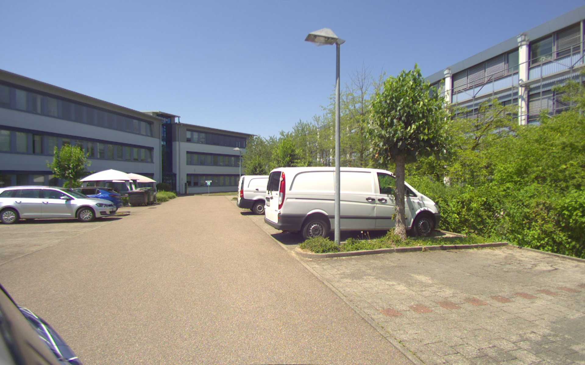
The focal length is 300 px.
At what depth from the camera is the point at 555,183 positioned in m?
7.98

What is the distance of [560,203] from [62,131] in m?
33.0

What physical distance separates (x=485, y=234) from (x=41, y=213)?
15742 millimetres

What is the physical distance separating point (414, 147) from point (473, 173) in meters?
7.91

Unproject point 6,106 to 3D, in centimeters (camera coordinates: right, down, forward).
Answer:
(-2477, -641, 2672)

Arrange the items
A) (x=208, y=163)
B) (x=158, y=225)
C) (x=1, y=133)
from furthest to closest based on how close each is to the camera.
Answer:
(x=208, y=163) > (x=1, y=133) > (x=158, y=225)

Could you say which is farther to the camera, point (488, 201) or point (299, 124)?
point (299, 124)

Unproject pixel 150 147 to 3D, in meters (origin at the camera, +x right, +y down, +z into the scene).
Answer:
(-17.29, -4.10, 38.14)

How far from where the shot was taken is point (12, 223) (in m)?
11.9

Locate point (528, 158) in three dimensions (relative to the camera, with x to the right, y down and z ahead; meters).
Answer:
(7.19, -0.67, 9.07)

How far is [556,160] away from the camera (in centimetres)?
749

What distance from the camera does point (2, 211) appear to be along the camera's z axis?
11.9 m

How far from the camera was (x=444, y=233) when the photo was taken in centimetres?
895

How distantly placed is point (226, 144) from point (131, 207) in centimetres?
2976

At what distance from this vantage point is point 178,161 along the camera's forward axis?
141 ft

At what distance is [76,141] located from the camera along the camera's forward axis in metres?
28.3

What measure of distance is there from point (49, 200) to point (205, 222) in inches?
249

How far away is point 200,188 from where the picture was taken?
46384mm

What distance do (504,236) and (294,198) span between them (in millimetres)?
5231

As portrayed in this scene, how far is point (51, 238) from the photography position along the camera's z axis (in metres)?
8.90

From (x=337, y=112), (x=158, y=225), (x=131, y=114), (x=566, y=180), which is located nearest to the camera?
(x=337, y=112)

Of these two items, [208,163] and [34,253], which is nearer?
[34,253]

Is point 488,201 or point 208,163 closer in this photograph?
point 488,201
